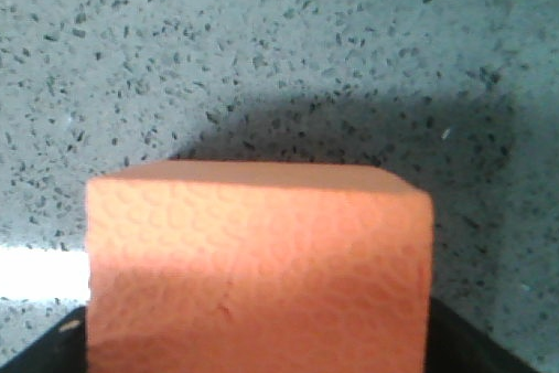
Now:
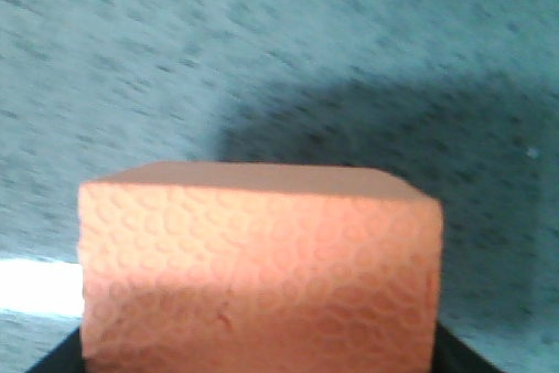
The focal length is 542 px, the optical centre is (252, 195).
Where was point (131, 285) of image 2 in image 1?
moved
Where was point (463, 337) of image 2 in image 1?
hidden
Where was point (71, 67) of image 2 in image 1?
out of view
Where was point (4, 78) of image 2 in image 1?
out of view
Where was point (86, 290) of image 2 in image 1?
moved
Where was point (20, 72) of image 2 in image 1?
out of view
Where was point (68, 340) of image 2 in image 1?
on the gripper
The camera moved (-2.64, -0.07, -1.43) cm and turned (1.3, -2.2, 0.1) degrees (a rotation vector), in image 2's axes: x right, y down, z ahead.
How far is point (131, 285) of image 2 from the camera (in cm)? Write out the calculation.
Same point in image 1: it moved, so can't triangulate
Depth by eye ≈ 9.2 cm
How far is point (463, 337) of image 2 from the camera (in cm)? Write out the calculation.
Same point in image 1: hidden, so can't triangulate
Depth by eye ≈ 17.2 cm
